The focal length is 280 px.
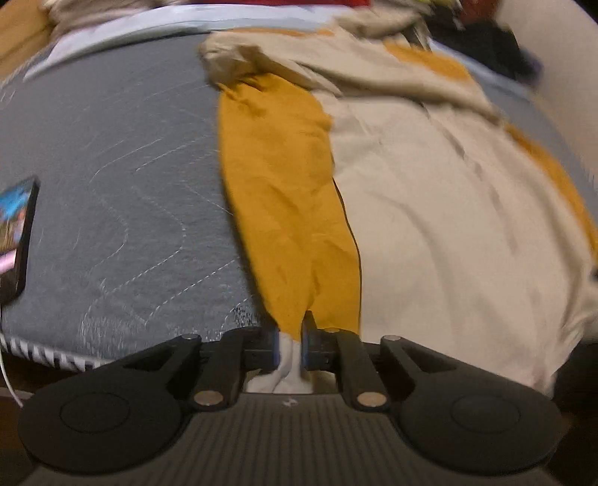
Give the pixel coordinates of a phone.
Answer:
(18, 235)

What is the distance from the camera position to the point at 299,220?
194 millimetres

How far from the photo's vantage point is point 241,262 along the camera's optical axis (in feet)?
0.695

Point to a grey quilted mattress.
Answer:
(113, 168)

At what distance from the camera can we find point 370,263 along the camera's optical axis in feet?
0.617

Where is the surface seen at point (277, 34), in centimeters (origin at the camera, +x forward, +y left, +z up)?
(35.3, 3.4, 35.3)

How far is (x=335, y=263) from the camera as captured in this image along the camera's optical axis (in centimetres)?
17.5

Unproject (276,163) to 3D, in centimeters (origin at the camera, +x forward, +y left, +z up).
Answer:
(23.1, 1.8, 7.4)

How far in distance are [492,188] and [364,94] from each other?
0.747ft

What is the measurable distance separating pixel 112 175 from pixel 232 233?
166 millimetres

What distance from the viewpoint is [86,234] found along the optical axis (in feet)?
0.683

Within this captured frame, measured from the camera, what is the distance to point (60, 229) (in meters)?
0.205

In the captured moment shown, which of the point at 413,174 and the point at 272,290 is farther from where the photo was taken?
the point at 413,174

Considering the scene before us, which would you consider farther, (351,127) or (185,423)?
(351,127)

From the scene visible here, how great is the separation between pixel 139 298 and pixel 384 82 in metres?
0.439

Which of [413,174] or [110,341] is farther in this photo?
[413,174]

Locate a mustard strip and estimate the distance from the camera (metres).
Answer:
(284,187), 0.215 metres

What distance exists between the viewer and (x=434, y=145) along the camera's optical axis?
30.2 centimetres

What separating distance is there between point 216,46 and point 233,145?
239 millimetres

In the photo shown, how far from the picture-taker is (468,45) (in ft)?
2.374
